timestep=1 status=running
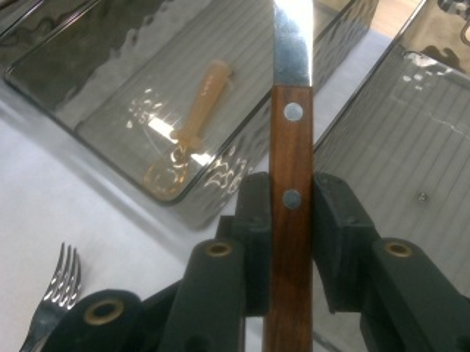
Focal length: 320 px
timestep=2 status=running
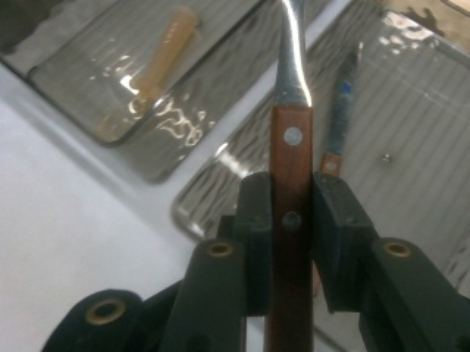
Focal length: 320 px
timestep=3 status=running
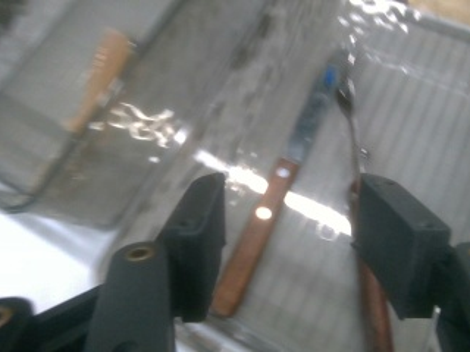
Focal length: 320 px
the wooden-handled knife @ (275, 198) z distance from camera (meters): 0.199
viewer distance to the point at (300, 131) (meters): 0.212
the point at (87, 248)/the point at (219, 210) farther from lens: point at (87, 248)
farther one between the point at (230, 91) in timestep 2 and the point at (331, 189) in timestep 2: point at (230, 91) in timestep 2
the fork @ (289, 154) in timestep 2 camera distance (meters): 0.088
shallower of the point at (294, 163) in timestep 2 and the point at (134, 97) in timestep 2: point at (294, 163) in timestep 2
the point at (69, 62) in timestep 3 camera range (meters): 0.259
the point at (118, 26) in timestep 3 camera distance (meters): 0.263
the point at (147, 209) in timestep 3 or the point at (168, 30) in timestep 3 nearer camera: point at (168, 30) in timestep 3
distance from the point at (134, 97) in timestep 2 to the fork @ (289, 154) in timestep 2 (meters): 0.203
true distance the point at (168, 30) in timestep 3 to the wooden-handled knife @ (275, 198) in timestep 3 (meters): 0.112
